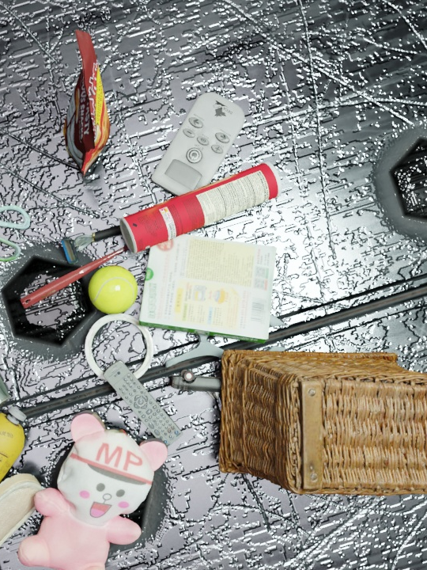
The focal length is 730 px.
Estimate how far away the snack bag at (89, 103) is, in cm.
90.6
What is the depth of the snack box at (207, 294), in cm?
96.3
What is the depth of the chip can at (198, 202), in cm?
96.1
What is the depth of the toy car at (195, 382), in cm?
96.5
